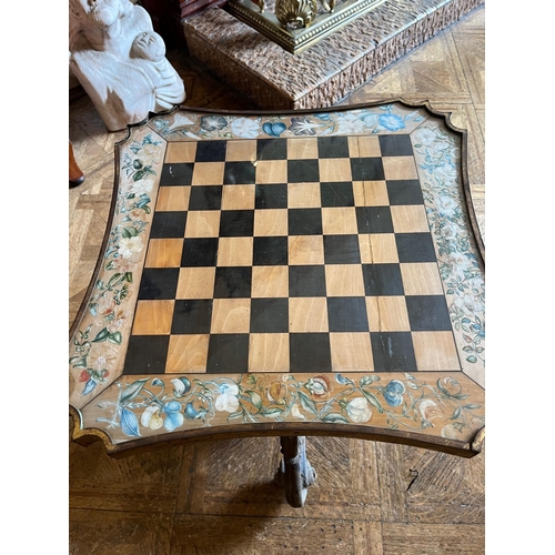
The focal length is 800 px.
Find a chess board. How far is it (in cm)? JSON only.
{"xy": [285, 282], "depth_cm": 118.8}
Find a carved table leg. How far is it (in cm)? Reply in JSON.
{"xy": [295, 470], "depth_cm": 129.8}
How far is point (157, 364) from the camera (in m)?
1.12
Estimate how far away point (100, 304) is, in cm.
119.0
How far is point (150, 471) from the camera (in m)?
1.42
